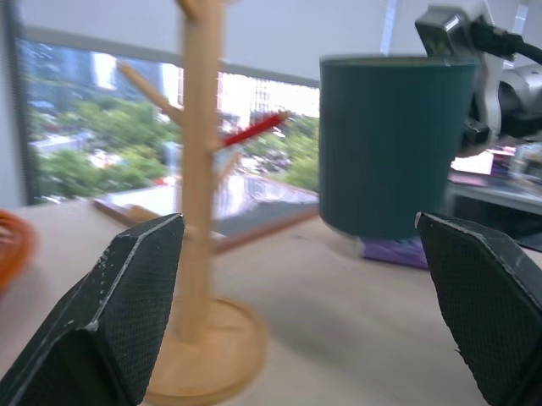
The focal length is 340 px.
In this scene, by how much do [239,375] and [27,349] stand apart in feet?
0.702

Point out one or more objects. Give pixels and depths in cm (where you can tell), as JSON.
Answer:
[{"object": "red-tipped peg", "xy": [254, 130], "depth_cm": 19.1}, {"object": "mug", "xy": [393, 153]}]

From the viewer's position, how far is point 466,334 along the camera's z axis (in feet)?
0.247

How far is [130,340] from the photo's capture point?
0.065 metres

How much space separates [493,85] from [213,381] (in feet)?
1.017

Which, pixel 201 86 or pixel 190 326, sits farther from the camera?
pixel 190 326

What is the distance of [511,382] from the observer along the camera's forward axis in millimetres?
64

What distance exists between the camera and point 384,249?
45.8 centimetres

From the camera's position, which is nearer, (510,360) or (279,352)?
(510,360)

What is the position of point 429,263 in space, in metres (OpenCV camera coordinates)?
(0.045, 0.017, 0.094)

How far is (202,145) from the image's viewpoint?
0.196 m

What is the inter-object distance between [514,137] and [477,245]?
0.914 feet

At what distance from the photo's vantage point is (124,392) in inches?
2.49

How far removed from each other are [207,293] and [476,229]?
8.13 inches

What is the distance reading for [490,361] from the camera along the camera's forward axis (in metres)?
0.069

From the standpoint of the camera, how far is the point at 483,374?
7.2 cm

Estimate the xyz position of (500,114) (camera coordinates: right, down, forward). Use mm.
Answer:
(189, -74, 273)

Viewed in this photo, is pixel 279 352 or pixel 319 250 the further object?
pixel 319 250
